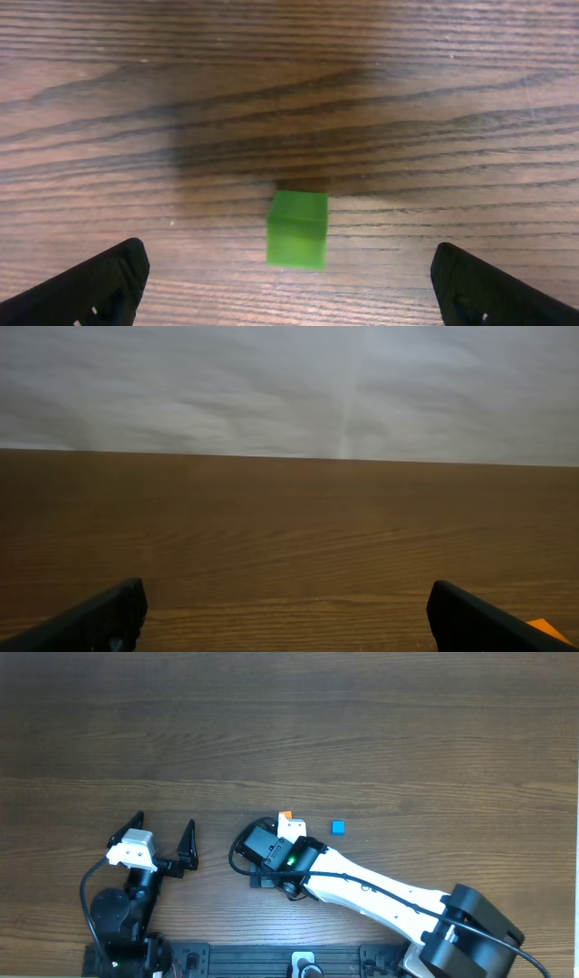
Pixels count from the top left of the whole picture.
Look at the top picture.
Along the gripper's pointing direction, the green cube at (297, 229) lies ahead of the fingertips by 0.9 inches.
